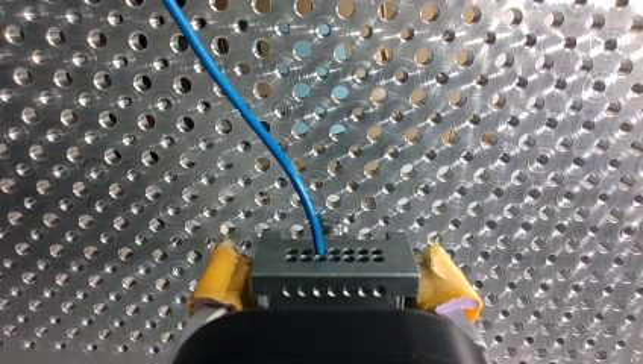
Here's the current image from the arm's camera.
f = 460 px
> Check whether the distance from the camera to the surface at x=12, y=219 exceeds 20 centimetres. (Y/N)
Y.
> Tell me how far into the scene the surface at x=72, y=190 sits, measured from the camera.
25.5 centimetres.
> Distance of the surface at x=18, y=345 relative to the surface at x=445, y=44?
31.7 centimetres.
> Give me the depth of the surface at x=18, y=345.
29.6 centimetres.
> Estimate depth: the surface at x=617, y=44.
22.4 centimetres.
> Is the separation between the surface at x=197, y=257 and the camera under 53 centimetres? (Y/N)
Y.
